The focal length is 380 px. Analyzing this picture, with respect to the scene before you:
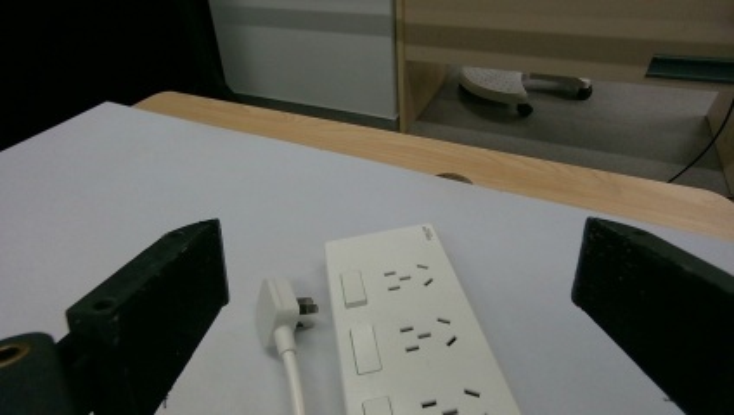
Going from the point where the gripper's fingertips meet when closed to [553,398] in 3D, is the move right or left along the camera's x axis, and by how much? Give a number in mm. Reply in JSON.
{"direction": "right", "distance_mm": 97}

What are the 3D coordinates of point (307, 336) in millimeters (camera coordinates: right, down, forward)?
(-40, 87, 253)

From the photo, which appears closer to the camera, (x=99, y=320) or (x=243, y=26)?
(x=99, y=320)

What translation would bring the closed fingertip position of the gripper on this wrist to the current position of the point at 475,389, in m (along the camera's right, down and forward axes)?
(0.048, 0.089, 0.083)

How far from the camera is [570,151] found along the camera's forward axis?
4.853 feet

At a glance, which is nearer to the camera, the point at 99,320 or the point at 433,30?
the point at 99,320

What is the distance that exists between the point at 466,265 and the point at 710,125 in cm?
187.6

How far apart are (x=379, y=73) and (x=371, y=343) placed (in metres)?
1.412

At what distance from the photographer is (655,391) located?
8.30 inches

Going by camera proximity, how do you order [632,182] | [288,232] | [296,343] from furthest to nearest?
[632,182] > [288,232] > [296,343]

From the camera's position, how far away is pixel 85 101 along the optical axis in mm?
1105

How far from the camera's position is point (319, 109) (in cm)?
171.6

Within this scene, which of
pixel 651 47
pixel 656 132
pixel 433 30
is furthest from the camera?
pixel 656 132

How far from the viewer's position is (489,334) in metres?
0.244

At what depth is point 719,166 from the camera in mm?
1353

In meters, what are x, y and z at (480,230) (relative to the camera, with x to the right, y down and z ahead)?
(0.096, 0.020, 0.316)

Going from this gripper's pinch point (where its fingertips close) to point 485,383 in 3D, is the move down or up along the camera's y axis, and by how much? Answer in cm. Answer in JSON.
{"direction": "down", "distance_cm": 8.6}

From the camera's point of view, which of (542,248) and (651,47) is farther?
(651,47)

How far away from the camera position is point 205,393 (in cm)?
22.8

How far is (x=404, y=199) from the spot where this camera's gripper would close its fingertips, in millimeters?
244

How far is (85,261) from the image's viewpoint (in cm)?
32.2

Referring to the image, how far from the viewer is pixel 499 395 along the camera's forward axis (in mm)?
192

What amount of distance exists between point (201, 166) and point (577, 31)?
4.020 feet

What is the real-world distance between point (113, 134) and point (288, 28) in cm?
119.9

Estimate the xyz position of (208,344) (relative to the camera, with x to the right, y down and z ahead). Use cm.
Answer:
(-10.6, 9.3, 25.3)

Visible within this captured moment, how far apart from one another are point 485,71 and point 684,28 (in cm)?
85.9

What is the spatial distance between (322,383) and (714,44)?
4.640ft
